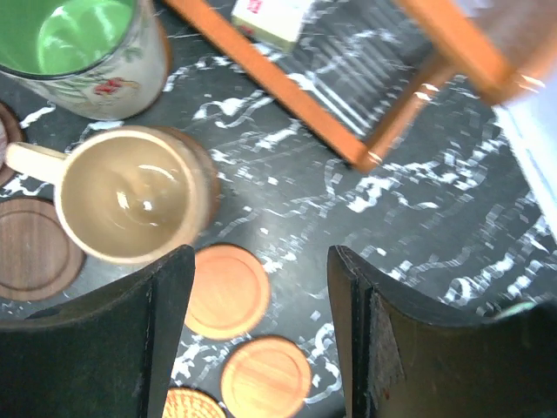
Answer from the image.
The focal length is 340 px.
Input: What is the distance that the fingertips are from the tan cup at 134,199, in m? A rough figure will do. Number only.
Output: 0.19
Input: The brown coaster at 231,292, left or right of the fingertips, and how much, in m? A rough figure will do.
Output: left by 0.04
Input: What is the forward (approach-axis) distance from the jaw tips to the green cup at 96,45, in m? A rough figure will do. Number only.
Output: 0.20
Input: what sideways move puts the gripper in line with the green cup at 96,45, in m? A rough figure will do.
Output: left by 0.14
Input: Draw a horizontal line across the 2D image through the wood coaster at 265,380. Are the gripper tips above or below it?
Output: above
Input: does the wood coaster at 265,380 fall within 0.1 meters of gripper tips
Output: no
